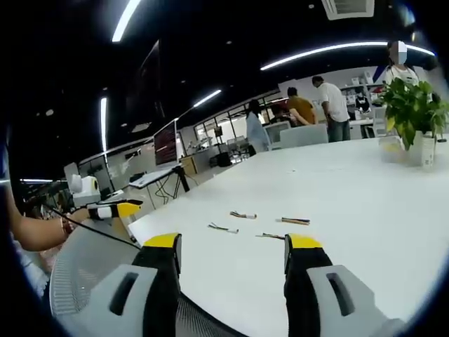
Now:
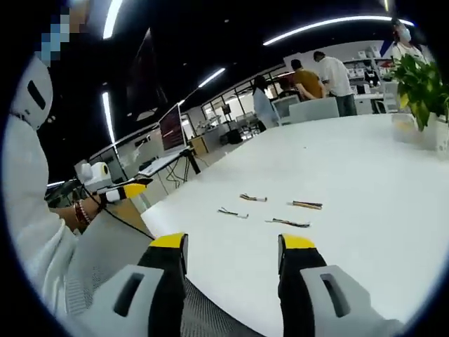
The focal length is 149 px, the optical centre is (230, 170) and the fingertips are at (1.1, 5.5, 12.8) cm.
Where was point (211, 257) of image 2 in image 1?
[201, 268]
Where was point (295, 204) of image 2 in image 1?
[283, 220]
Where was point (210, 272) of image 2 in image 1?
[200, 282]
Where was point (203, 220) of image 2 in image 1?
[193, 234]
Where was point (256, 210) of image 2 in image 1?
[246, 226]
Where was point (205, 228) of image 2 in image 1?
[195, 242]
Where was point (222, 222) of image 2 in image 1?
[212, 236]
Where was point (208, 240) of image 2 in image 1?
[197, 252]
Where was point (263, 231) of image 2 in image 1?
[253, 245]
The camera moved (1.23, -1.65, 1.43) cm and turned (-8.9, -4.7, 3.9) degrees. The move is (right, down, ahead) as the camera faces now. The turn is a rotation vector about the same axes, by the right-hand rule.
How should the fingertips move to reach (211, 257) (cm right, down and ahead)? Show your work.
Same point in image 1: (201, 268)
Lens distortion: too large to triangulate
Depth by eye ≈ 24.5 cm
Right of the camera ≈ -3.5 cm
Down from the camera ≈ 16.4 cm
Offset = (right, down, depth) − fingertips = (-3.5, 16.4, 24.5) − (1.1, 5.5, 12.8) = (-4.6, 10.9, 11.7) cm
Between the fingers? no
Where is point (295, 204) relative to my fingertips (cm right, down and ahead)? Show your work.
Same point in image 1: (283, 220)
Lens distortion: too large to triangulate
Depth by eye ≈ 29.3 cm
Right of the camera ≈ 14.0 cm
Down from the camera ≈ 7.3 cm
Offset = (right, down, depth) − fingertips = (14.0, 7.3, 29.3) − (1.1, 5.5, 12.8) = (12.9, 1.8, 16.5) cm
Between the fingers? no
